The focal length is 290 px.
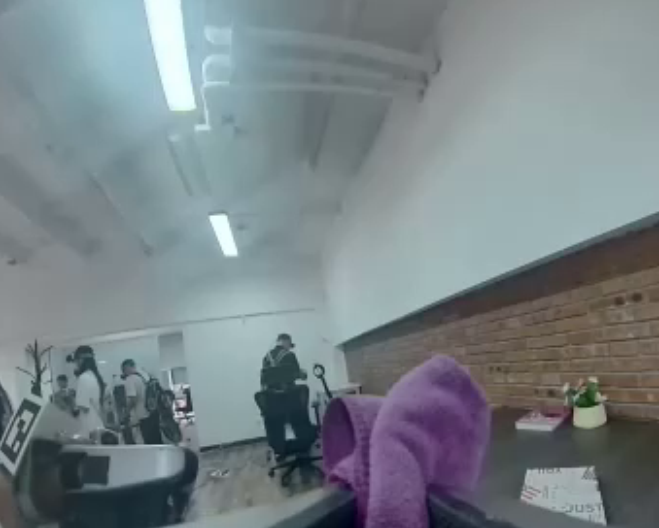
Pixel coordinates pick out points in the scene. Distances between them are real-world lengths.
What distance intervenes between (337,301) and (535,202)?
332.2 cm

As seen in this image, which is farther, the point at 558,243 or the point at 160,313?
the point at 160,313

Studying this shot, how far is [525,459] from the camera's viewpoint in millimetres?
606

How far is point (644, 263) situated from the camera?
0.657m

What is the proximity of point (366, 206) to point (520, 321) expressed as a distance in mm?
1977

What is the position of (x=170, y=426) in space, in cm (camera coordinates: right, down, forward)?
(-238.1, 213.9, 363.4)

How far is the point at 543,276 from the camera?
3.579 ft

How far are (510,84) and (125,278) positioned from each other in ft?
17.626

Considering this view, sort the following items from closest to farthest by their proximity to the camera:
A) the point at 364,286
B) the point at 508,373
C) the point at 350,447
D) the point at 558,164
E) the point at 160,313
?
1. the point at 350,447
2. the point at 558,164
3. the point at 508,373
4. the point at 364,286
5. the point at 160,313

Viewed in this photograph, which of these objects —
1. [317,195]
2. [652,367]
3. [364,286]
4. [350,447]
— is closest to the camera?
[350,447]

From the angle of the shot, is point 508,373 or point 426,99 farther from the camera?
point 426,99

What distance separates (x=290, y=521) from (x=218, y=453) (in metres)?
4.887

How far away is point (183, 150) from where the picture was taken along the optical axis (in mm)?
2235

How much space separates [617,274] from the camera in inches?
29.72

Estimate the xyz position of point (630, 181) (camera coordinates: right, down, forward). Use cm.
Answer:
(87.0, -32.2, 63.0)

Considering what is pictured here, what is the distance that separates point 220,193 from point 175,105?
1253 millimetres

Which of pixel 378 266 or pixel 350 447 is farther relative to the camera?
pixel 378 266

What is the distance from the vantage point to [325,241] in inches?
186.54

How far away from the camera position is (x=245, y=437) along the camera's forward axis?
395.0 centimetres

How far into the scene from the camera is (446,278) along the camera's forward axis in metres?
1.625

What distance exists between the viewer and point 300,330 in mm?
4612

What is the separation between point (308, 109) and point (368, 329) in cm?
208.6

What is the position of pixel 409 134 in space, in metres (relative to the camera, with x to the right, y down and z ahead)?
(0.530, -0.939, 2.062)
